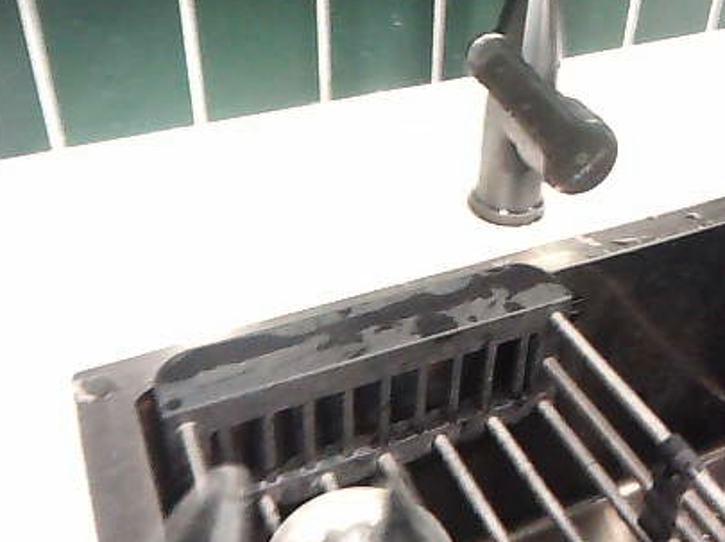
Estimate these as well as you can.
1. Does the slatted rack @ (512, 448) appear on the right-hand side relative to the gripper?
yes
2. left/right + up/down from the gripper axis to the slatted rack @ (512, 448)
2.8 in right, then 9.8 in down
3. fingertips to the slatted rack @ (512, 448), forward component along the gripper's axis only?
9.4 in
